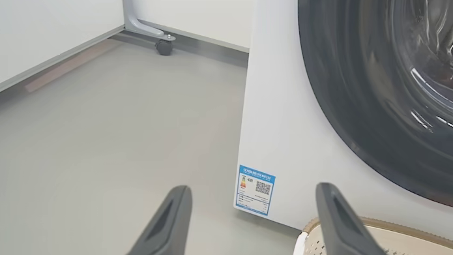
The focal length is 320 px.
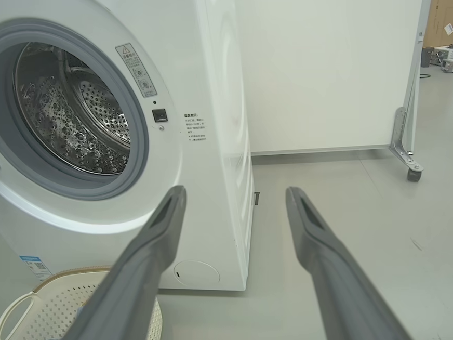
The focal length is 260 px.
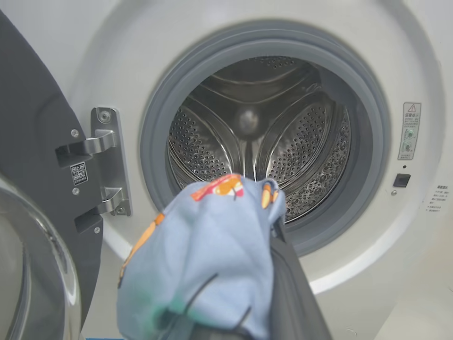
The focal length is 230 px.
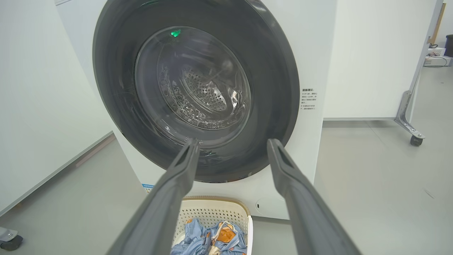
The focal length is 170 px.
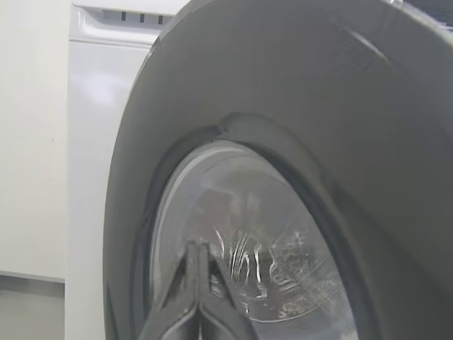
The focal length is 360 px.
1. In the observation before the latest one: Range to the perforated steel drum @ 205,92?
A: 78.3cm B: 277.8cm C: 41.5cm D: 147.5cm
C
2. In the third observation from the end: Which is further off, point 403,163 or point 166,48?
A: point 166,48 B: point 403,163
B
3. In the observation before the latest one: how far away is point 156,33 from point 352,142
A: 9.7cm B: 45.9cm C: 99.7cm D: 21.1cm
C
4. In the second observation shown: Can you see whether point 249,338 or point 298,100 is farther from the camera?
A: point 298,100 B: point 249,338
A
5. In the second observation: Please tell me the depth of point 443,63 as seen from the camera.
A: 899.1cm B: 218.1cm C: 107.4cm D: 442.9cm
B
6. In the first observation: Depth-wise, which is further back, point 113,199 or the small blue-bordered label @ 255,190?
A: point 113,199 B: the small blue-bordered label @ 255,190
A
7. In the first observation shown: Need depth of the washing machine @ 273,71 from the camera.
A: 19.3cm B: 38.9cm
B
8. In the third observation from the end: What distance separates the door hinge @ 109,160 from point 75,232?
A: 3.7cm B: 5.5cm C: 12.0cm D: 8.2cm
D
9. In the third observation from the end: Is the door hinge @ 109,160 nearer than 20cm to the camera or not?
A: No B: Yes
A
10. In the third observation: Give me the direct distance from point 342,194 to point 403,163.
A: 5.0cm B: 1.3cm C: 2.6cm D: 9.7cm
D
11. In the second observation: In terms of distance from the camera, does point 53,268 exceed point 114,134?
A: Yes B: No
B
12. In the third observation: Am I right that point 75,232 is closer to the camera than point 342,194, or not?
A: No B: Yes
B
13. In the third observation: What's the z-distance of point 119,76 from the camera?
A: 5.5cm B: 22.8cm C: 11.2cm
B
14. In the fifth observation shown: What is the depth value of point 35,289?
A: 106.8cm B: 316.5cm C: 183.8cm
A
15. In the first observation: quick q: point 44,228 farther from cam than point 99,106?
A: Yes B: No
B
